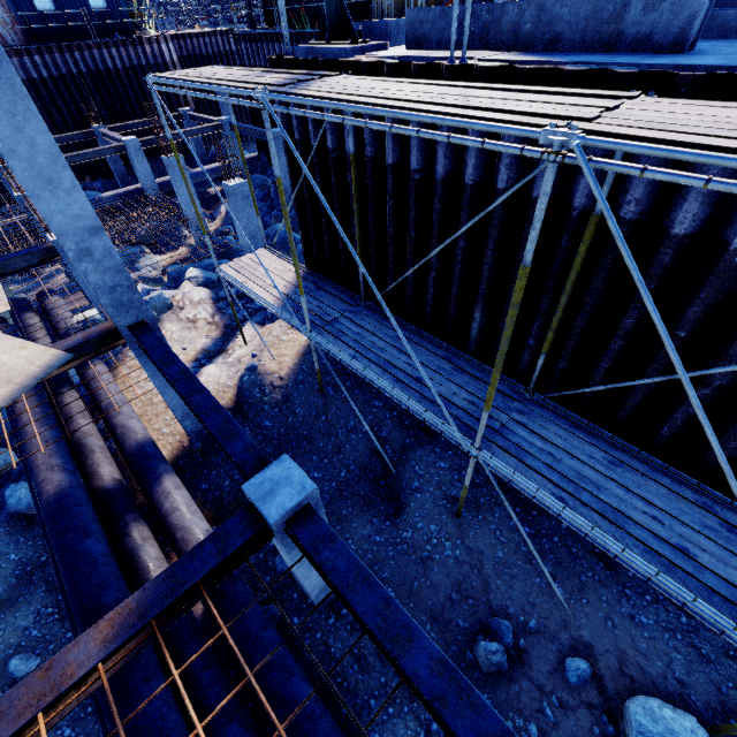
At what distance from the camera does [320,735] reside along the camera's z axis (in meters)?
4.68

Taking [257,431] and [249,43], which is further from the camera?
[249,43]

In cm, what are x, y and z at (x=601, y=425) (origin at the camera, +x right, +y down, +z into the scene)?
(356, 87, 562)

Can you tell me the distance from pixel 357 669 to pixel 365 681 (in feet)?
0.61

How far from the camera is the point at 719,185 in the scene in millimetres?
2160

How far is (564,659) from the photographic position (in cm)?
541

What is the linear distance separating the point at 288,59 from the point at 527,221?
5116mm

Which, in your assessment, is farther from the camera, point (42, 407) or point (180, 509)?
point (42, 407)

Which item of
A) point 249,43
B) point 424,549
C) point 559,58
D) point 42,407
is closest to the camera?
point 559,58

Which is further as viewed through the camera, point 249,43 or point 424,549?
point 249,43

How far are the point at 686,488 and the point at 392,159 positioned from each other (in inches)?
245

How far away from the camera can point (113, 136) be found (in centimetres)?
1831

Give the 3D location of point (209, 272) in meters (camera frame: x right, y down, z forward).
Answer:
(-6.67, -4.02, 15.41)

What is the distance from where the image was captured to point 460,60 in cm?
459

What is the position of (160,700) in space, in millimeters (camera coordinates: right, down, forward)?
(-2578, 4120, 4570)

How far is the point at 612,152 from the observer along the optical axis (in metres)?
3.82

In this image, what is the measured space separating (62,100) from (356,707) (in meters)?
31.9

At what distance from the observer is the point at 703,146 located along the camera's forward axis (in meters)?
2.20

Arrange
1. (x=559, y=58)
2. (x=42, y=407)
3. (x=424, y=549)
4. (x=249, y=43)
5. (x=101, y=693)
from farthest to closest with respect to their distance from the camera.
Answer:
(x=249, y=43)
(x=42, y=407)
(x=424, y=549)
(x=101, y=693)
(x=559, y=58)

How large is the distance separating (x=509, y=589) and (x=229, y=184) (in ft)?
42.0

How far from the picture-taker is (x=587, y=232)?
4.16 meters

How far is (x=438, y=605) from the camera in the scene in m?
6.20

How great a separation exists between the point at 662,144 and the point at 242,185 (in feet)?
39.4
